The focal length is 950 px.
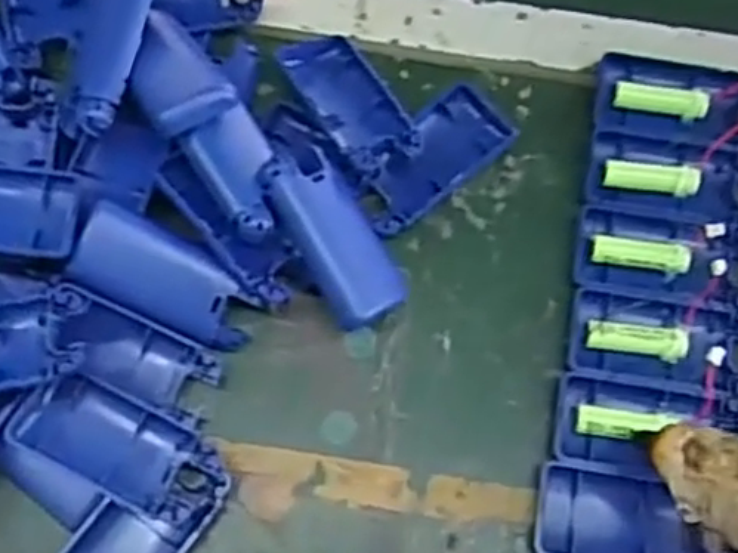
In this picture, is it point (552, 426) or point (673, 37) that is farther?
point (673, 37)

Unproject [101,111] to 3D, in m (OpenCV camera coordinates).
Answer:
(-0.132, -0.081, 0.468)

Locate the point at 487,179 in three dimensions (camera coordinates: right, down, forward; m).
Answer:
(0.064, -0.052, 0.513)

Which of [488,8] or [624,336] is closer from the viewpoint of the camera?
[624,336]

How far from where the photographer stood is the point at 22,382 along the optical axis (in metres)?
0.429

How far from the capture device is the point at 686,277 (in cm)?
48.6

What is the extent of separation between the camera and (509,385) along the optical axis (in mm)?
475

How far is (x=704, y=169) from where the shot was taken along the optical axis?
1.668ft

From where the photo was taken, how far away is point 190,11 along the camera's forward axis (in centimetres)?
53.1

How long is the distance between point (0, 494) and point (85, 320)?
0.090m

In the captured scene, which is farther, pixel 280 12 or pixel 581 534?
pixel 280 12

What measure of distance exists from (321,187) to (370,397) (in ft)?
0.351

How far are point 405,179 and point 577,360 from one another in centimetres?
12.9

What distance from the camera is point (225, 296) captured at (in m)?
0.464

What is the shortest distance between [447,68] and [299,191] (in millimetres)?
130

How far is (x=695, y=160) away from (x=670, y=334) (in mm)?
97

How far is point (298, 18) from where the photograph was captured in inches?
21.02

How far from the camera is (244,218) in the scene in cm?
45.7

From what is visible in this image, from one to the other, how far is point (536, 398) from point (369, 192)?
137 millimetres

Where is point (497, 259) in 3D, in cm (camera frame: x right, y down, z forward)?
(6.8, -0.9, 50.1)

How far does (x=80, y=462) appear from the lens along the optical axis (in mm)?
441
